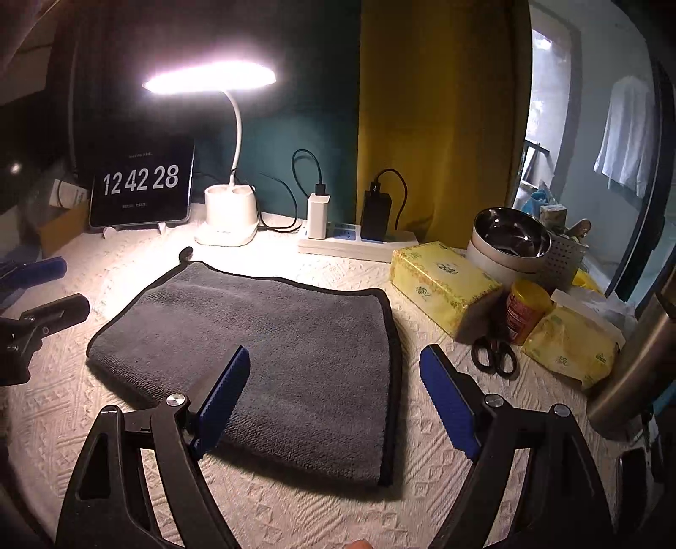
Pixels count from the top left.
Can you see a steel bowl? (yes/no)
Yes.
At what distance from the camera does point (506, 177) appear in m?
0.331 m from the camera.
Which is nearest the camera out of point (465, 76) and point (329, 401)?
Point (329, 401) is closer to the camera.
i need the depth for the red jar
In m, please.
It's 0.237 m away.
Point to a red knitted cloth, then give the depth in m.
I can't answer that: there isn't a red knitted cloth in the photo.
